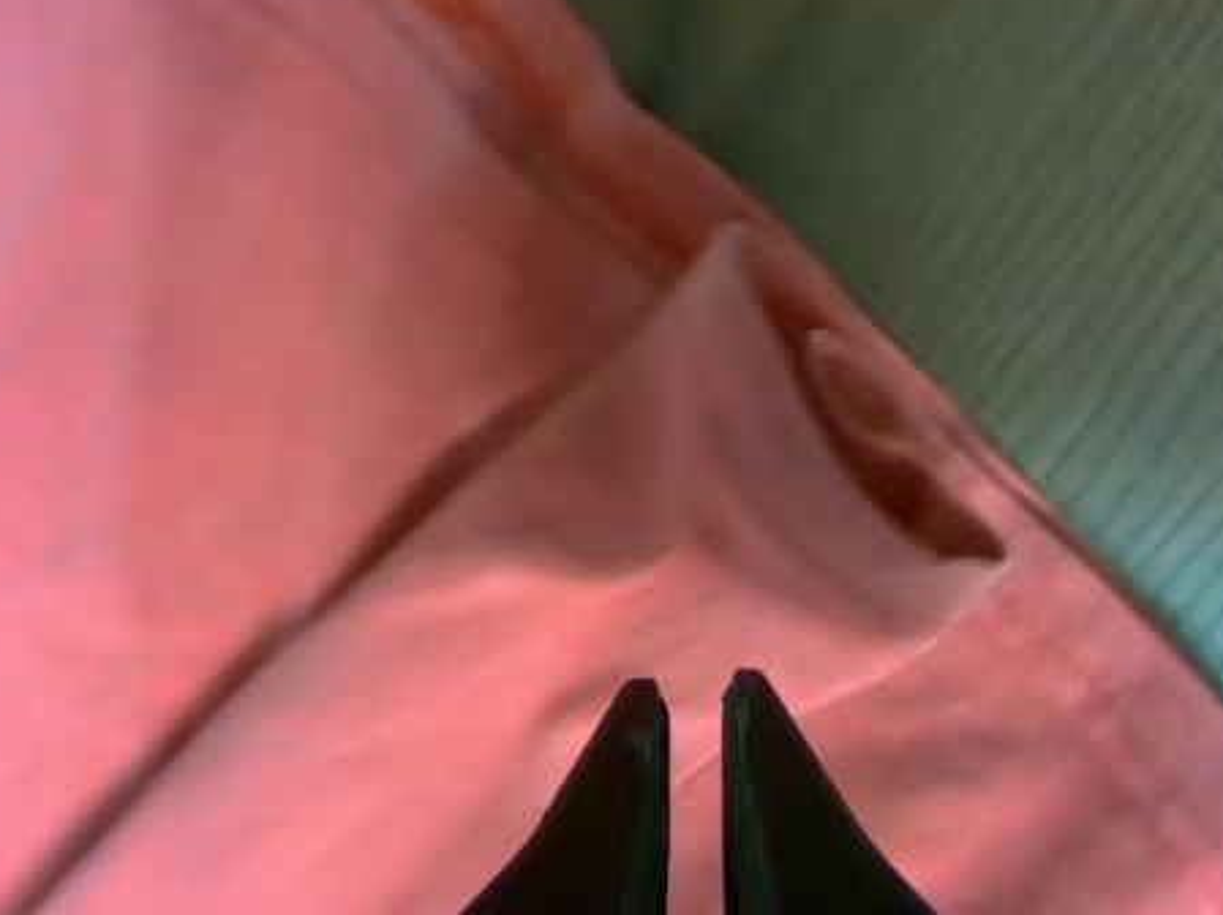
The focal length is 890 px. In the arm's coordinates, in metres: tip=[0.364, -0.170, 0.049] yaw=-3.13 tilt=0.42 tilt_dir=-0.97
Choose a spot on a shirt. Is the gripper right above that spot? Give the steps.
Shirt: pixel (235, 344)
Going straight down, the gripper lands at: (768, 604)
Offset right in the image ≈ -0.108 m
Offset up in the image ≈ 0.043 m
Image right, in the arm's axes = (cos(yaw), sin(yaw)) = (cos(-3.13), sin(-3.13)) = (-1.000, -0.012)
Image up, in the arm's axes = (-sin(yaw), cos(yaw)) = (0.012, -1.000)
Move = offset right · image right + offset up · image up = -0.108 · (-1.000, -0.012) + 0.043 · (0.012, -1.000) = (0.109, -0.042) m
Target = tip + move = (0.364, -0.170) + (0.109, -0.042) = (0.473, -0.212) m
Distance to move = √(0.109² + (-0.042)²) = 0.117 m
Lined up (within 0.02 m)? 0.117 ≥ 0.02, so no
